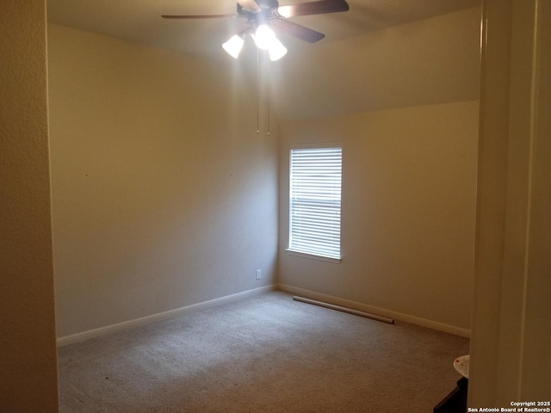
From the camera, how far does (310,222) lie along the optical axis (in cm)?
566

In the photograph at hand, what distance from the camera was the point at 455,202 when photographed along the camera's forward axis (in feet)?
14.0

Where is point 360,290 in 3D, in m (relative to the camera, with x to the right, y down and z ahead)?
(1.03, 1.02, 5.08)

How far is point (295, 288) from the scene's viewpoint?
5.77 metres

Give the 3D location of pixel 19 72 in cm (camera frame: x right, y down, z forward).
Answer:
(-71, -37, 115)

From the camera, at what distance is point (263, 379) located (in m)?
3.34

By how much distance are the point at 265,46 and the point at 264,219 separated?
9.65 feet

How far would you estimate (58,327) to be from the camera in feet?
12.8

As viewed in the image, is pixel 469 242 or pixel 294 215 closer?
pixel 469 242

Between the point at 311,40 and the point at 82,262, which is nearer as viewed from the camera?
the point at 311,40

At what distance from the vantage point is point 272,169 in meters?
5.78

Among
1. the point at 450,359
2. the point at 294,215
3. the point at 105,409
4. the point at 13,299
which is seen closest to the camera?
the point at 13,299

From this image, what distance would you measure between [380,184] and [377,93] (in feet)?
3.37

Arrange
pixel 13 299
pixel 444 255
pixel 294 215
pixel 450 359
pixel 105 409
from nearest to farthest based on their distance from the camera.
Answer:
pixel 13 299
pixel 105 409
pixel 450 359
pixel 444 255
pixel 294 215

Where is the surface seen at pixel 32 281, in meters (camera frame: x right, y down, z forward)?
(-0.70, 0.22, 1.20)

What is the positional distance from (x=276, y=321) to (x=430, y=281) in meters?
1.73

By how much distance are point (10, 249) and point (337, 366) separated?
2997mm

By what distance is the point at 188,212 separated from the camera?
15.9 feet

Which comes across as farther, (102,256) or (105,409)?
(102,256)

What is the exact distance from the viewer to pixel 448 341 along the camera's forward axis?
4.10 m

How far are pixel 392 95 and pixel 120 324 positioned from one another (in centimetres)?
376

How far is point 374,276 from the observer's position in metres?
4.96

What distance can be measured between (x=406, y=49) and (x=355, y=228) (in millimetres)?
2122
